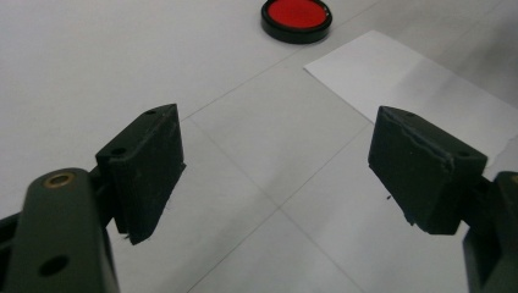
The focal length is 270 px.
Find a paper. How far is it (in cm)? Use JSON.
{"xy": [374, 71], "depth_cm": 23.0}
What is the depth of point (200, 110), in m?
0.20
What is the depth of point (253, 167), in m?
0.17
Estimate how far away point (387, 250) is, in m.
0.14
